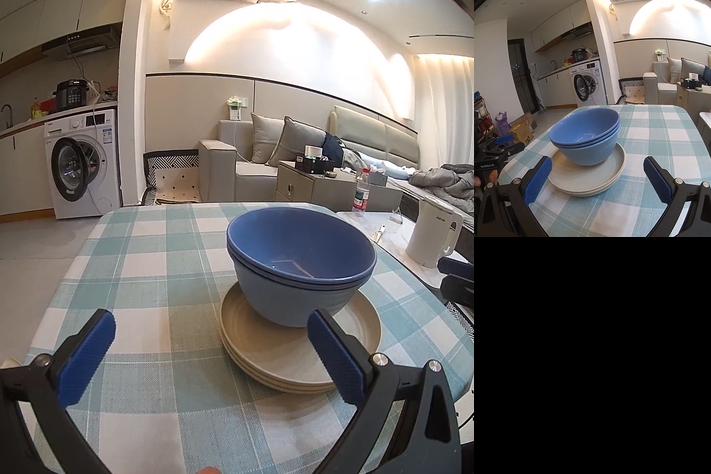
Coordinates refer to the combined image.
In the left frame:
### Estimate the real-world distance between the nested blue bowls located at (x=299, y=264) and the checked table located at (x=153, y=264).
9.3 inches.

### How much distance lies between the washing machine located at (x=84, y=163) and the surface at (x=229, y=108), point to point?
55.0 inches.

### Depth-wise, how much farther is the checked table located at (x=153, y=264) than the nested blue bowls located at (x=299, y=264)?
2.6 inches.

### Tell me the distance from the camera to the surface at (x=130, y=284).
12.4 inches.

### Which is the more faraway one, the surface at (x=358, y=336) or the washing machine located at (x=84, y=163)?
The washing machine located at (x=84, y=163).

